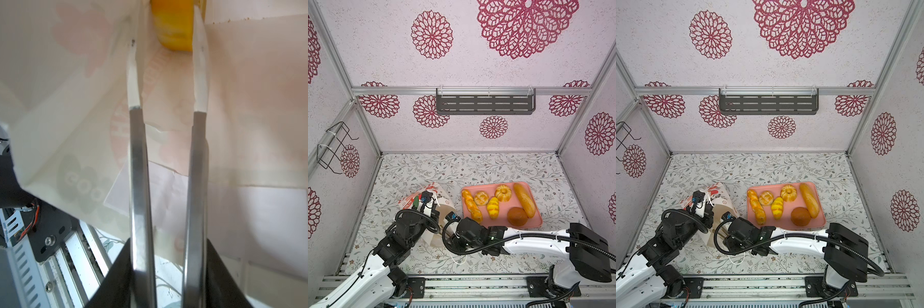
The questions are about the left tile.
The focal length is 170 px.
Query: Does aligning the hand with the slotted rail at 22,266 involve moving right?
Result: No
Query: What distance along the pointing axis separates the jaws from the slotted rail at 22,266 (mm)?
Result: 85mm
